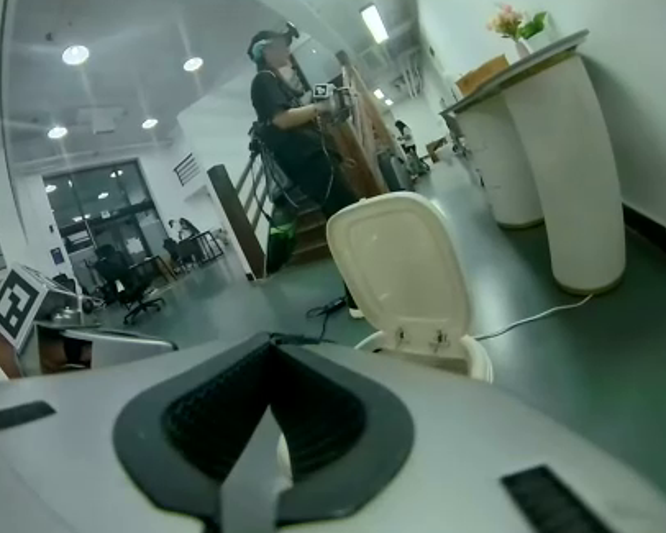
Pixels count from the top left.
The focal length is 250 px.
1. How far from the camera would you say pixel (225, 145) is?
About 2.61 m
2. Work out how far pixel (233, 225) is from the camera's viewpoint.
About 2.45 m
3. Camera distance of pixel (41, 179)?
About 3.48 m
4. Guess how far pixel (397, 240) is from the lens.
About 0.36 m
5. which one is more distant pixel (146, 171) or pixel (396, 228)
Pixel (146, 171)
